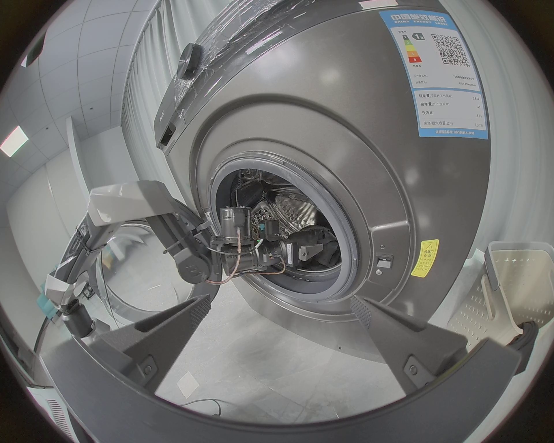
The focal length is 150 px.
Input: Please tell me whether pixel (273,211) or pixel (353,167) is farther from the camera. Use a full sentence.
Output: Depth comparison of pixel (273,211) and pixel (353,167): the farther is pixel (273,211).
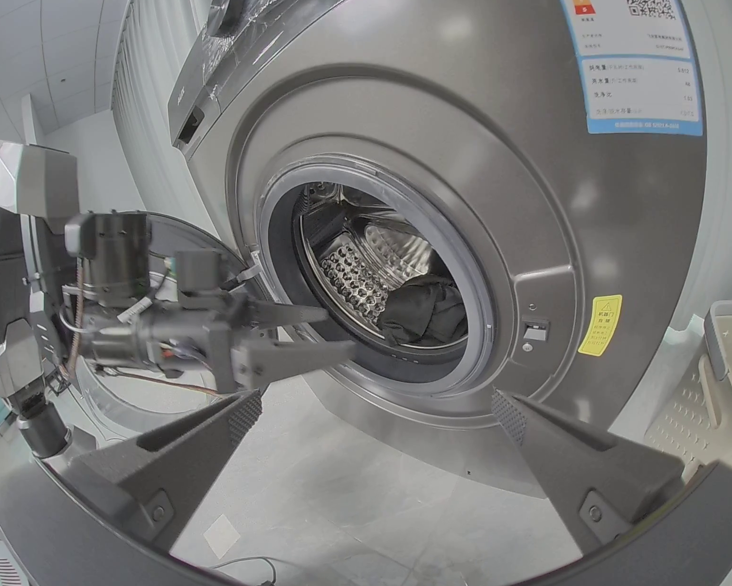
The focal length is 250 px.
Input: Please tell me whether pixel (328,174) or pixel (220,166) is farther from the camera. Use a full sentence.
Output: Depth comparison of pixel (328,174) and pixel (220,166): the farther is pixel (220,166).
